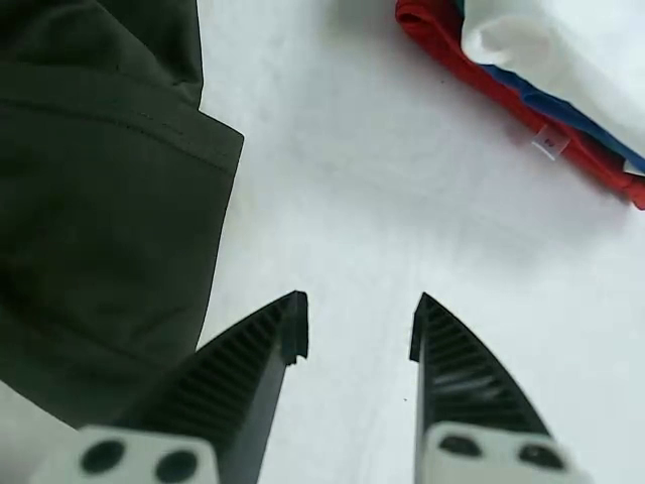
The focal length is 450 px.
foreground pick, the spot at (94, 110) vs the spot at (530, 139) = the spot at (94, 110)
foreground pick, the spot at (30, 251) vs the spot at (546, 130) = the spot at (30, 251)
foreground pick, the spot at (586, 298) vs the spot at (284, 208) = the spot at (284, 208)
the spot at (547, 367) z-depth = 226 millimeters
the spot at (30, 251) to the spot at (530, 139) dist = 230 millimeters
